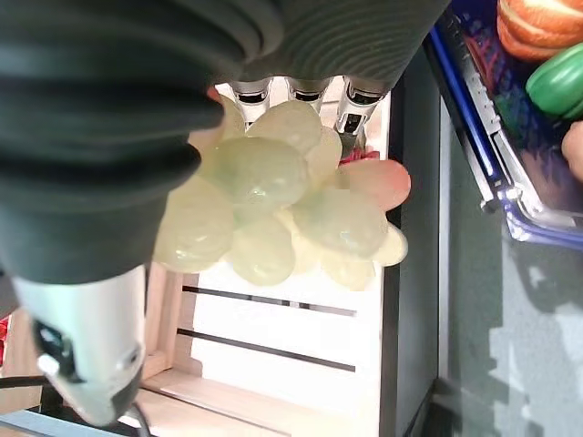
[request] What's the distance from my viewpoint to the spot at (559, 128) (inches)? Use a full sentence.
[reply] The distance between the lens and the spot at (559, 128) is 13.9 in.
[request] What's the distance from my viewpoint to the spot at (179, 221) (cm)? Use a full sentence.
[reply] The depth of the spot at (179, 221) is 8.0 cm.
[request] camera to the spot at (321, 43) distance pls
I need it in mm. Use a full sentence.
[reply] The camera is separated from the spot at (321, 43) by 76 mm.
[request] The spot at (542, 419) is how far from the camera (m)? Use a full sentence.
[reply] The spot at (542, 419) has a depth from the camera of 0.509 m.
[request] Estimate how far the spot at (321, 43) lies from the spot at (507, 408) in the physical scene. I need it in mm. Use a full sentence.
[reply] The spot at (321, 43) lies at a distance from the spot at (507, 408) of about 747 mm.
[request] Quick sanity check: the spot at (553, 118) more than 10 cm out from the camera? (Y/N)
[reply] Y
